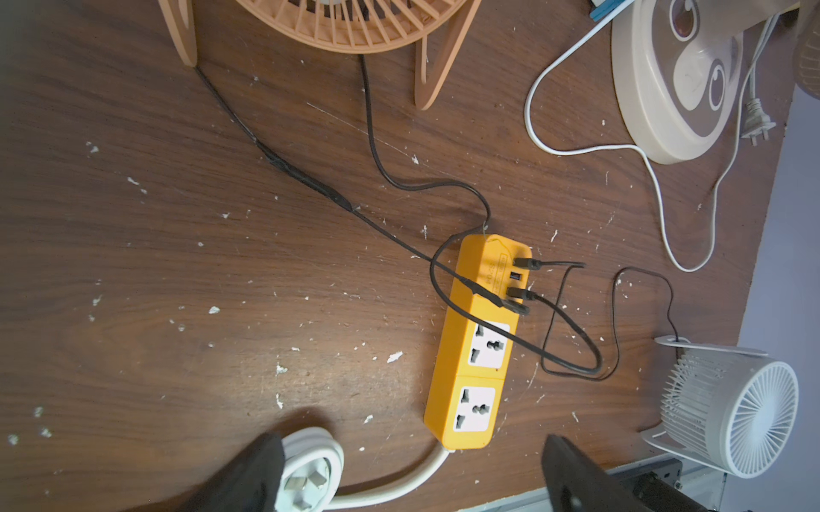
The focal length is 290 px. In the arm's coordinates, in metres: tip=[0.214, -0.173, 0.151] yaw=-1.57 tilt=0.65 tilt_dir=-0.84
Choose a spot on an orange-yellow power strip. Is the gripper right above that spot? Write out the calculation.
Orange-yellow power strip: at (474, 350)
Spot straight below the gripper: (321, 340)
Offset right in the picture ≈ 0.109 m
Offset up in the picture ≈ -0.013 m
Picture right, in the arm's axes = (cos(yaw), sin(yaw)) = (cos(-1.57), sin(-1.57)) = (0.001, -1.000)
Picture up, in the arm's axes = (-sin(yaw), cos(yaw)) = (1.000, 0.001)
Move = offset right × picture right + offset up × picture up = 0.109 × (0.001, -1.000) + (-0.013) × (1.000, 0.001) = (-0.013, -0.109) m
Target = tip + move = (0.214, -0.173) + (-0.013, -0.109) = (0.201, -0.282) m
Length of the move = √((-0.013)² + (-0.109)²) = 0.110 m
Lined up (within 0.02 m)? 0.110 ≥ 0.02, so no
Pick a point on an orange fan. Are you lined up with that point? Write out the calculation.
Orange fan: at (337, 25)
Spot straight below the gripper: (321, 340)
Offset right in the picture ≈ -0.001 m
Offset up in the picture ≈ 0.167 m
Picture right, in the arm's axes = (cos(yaw), sin(yaw)) = (cos(-1.57), sin(-1.57)) = (0.001, -1.000)
Picture up, in the arm's axes = (-sin(yaw), cos(yaw)) = (1.000, 0.001)
Move = offset right × picture right + offset up × picture up = -0.001 × (0.001, -1.000) + 0.167 × (1.000, 0.001) = (0.167, 0.001) m
Target = tip + move = (0.214, -0.173) + (0.167, 0.001) = (0.381, -0.172) m
Length of the move = √(0.167² + 0.001²) = 0.167 m
Lined up (within 0.02 m)? 0.167 ≥ 0.02, so no
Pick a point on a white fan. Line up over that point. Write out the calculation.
White fan: at (730, 397)
Spot straight below the gripper: (321, 340)
Offset right in the picture ≈ 0.382 m
Offset up in the picture ≈ -0.077 m
Picture right, in the arm's axes = (cos(yaw), sin(yaw)) = (cos(-1.57), sin(-1.57)) = (0.001, -1.000)
Picture up, in the arm's axes = (-sin(yaw), cos(yaw)) = (1.000, 0.001)
Move = offset right × picture right + offset up × picture up = 0.382 × (0.001, -1.000) + (-0.077) × (1.000, 0.001) = (-0.077, -0.382) m
Target = tip + move = (0.214, -0.173) + (-0.077, -0.382) = (0.137, -0.555) m
Length of the move = √((-0.077)² + (-0.382)²) = 0.390 m
Already lined up (within 0.02 m)? 0.390 ≥ 0.02, so no
